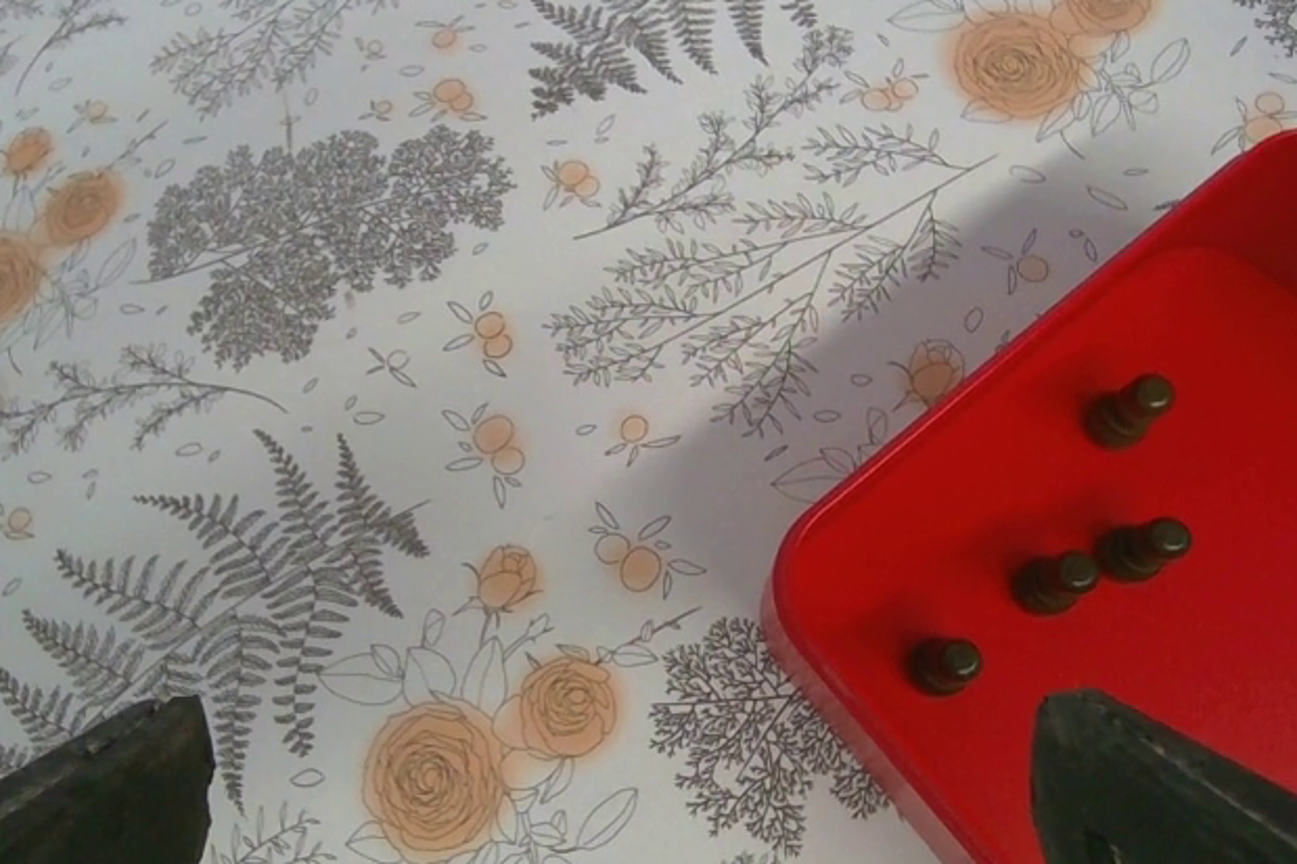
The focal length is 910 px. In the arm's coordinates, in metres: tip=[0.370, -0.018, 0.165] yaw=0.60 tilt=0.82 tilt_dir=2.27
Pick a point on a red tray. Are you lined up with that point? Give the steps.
Red tray: pixel (1293, 293)
Going straight down, the gripper lands at: (678, 763)
Error right in the image ≈ 0.182 m
Error up in the image ≈ 0.125 m
Image right, in the arm's axes = (cos(yaw), sin(yaw)) = (cos(0.60), sin(0.60)) = (0.825, 0.565)
Image up, in the arm's axes = (-sin(yaw), cos(yaw)) = (-0.565, 0.825)
Move = error right × image right + error up × image up = 0.182 × (0.825, 0.565) + 0.125 × (-0.565, 0.825) = (0.080, 0.206) m
Target = tip + move = (0.370, -0.018) + (0.080, 0.206) = (0.450, 0.188) m
Length of the move = √(0.080² + 0.206²) = 0.221 m
Lined up (within 0.02 m)? 0.221 ≥ 0.02, so no
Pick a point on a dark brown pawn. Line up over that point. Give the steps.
Dark brown pawn: pixel (1053, 578)
Going straight down, the gripper lands at: (678, 763)
Error right in the image ≈ 0.095 m
Error up in the image ≈ 0.042 m
Image right, in the arm's axes = (cos(yaw), sin(yaw)) = (cos(0.60), sin(0.60)) = (0.825, 0.565)
Image up, in the arm's axes = (-sin(yaw), cos(yaw)) = (-0.565, 0.825)
Move = error right × image right + error up × image up = 0.095 × (0.825, 0.565) + 0.042 × (-0.565, 0.825) = (0.055, 0.088) m
Target = tip + move = (0.370, -0.018) + (0.055, 0.088) = (0.425, 0.070) m
Length of the move = √(0.055² + 0.088²) = 0.104 m
Lined up to begin with (within 0.02 m)? 0.104 ≥ 0.02, so no
